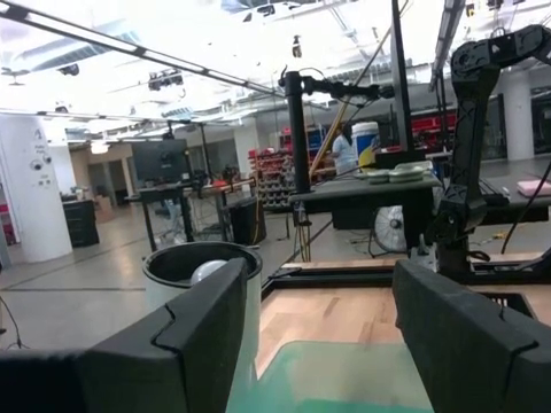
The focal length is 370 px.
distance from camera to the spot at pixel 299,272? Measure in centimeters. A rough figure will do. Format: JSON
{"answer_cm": 80}

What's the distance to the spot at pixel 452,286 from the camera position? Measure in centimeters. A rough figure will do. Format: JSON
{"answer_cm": 8}

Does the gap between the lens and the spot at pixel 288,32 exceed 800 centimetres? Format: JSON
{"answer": false}

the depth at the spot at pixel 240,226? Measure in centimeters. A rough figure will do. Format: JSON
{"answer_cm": 401}

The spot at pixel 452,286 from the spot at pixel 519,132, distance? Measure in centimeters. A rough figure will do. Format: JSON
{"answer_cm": 528}

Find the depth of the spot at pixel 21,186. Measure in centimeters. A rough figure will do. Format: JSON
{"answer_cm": 420}

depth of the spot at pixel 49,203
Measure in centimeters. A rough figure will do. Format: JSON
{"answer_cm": 441}

